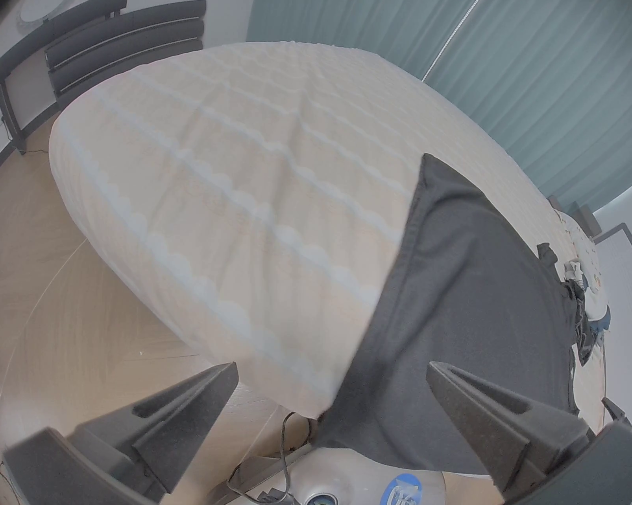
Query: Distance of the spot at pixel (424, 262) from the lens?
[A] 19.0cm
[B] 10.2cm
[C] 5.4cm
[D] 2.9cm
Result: A
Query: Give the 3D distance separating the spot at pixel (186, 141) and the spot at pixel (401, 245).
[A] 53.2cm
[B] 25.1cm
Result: B
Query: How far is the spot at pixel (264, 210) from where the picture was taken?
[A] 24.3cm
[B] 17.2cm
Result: B
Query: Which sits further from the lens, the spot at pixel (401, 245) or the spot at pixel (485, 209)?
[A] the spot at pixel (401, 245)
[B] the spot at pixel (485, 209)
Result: B
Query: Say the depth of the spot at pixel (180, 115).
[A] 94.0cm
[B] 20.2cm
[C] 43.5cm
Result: B
